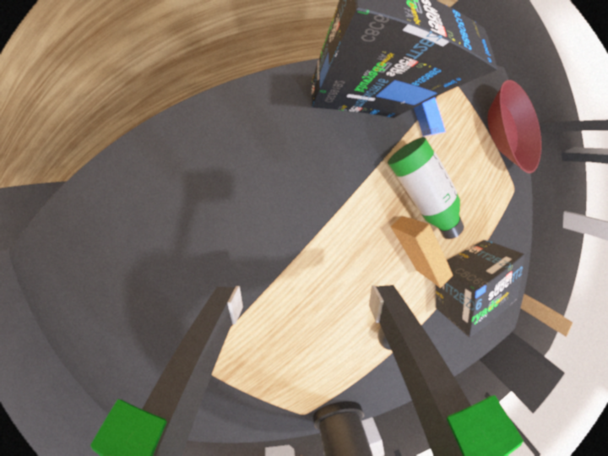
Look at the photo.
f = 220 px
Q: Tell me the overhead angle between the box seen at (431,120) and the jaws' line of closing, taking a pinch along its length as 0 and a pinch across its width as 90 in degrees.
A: 74°.
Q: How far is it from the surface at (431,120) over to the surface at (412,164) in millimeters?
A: 74 millimetres.
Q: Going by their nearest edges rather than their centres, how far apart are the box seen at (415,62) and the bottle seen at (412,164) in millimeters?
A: 29 millimetres.
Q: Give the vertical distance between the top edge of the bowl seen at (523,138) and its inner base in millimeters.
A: 38 millimetres.
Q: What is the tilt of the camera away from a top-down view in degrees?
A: 13°.
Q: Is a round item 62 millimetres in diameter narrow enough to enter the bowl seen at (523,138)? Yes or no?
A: Yes.
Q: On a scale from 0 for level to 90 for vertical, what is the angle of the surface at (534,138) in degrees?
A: 59°.
